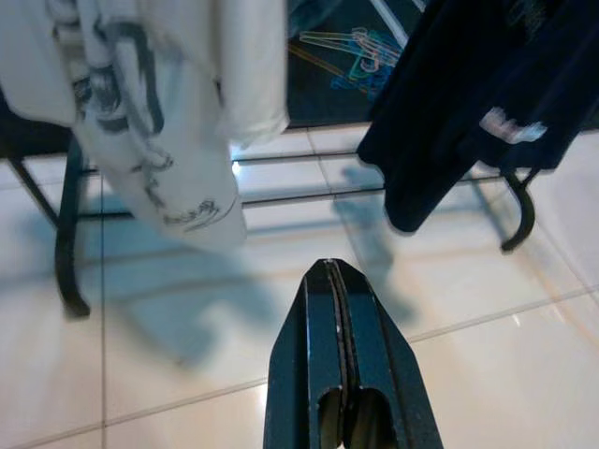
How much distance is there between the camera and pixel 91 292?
0.781 m

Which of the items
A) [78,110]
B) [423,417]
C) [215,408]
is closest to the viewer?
[423,417]

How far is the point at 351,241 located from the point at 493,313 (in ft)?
1.165

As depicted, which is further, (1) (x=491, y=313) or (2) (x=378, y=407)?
(1) (x=491, y=313)

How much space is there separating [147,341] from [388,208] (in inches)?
21.46

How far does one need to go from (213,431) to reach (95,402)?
8.71 inches

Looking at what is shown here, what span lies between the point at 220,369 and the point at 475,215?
735 millimetres

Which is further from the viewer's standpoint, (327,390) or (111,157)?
(111,157)

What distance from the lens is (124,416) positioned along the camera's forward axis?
0.677 meters

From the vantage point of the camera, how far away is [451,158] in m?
0.565

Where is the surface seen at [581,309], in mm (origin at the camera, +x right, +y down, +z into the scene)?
(658, 208, 881)

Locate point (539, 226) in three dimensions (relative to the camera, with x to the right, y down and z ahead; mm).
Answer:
(626, 17, 986)

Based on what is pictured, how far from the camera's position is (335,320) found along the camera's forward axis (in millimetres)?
77

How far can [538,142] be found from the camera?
1.509 ft

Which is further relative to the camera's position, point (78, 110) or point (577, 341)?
point (577, 341)

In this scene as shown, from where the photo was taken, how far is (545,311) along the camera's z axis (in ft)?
2.836

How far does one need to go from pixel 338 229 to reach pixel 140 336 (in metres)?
0.492

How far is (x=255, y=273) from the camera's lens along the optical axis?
84.3 cm

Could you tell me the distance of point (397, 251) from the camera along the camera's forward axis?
35.50 inches

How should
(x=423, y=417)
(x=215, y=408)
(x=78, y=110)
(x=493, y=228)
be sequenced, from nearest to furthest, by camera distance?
1. (x=423, y=417)
2. (x=78, y=110)
3. (x=215, y=408)
4. (x=493, y=228)

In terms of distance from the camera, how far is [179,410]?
0.696m

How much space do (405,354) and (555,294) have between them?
102.0 cm

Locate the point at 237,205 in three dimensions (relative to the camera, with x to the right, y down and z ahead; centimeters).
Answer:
(-8.4, -2.0, 50.8)
